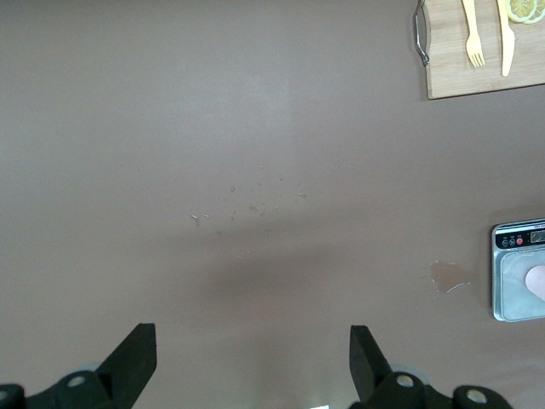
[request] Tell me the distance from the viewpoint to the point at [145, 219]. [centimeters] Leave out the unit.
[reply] 61.2
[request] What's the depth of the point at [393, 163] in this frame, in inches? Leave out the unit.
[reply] 24.3
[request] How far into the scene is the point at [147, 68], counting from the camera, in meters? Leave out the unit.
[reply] 0.565
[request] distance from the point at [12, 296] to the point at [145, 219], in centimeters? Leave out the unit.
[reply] 29.8
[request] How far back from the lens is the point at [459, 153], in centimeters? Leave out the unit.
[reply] 62.1
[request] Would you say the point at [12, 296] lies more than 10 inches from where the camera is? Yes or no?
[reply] yes
